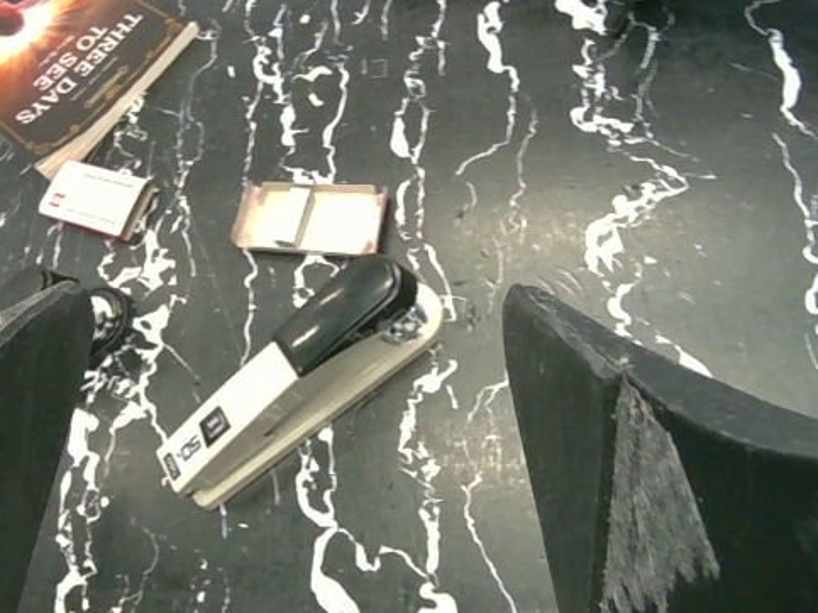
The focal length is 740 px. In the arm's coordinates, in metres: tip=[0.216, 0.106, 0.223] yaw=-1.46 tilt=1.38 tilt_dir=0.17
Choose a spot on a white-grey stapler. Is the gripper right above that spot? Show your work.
White-grey stapler: pixel (363, 325)
Going straight down, the gripper lands at: (468, 469)
Offset right in the image: about -0.032 m
Offset up in the image: about 0.055 m
Image right, in the arm's axes = (cos(yaw), sin(yaw)) = (cos(-1.46), sin(-1.46)) = (0.111, -0.994)
Image up, in the arm's axes = (-sin(yaw), cos(yaw)) = (0.994, 0.111)
Move = offset right * image right + offset up * image up = -0.032 * (0.111, -0.994) + 0.055 * (0.994, 0.111) = (0.051, 0.038) m
New position = tip + move = (0.216, 0.106) + (0.051, 0.038) = (0.267, 0.144) m
Length of the move = sqrt(0.051^2 + 0.038^2) = 0.064 m
Lined up (within 0.02 m)? 0.064 >= 0.02, so no
